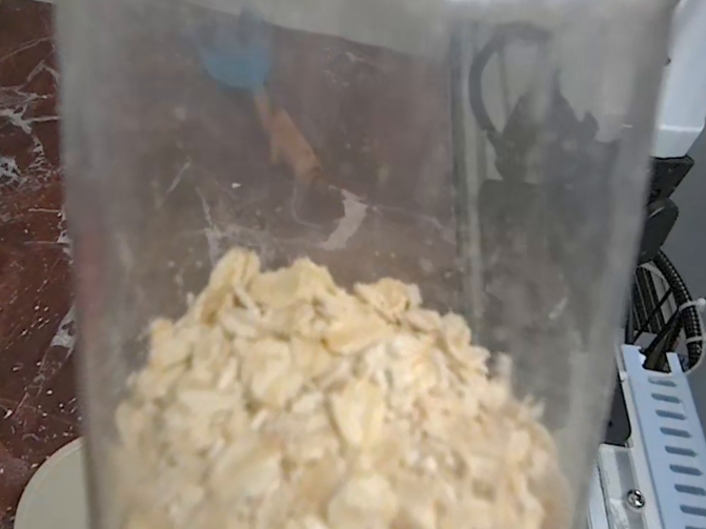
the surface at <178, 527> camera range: 6.5 cm
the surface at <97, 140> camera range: 6.2 cm
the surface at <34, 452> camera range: 38.1 cm
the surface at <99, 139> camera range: 6.2 cm
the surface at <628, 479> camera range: 41.8 cm
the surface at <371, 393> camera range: 6.2 cm
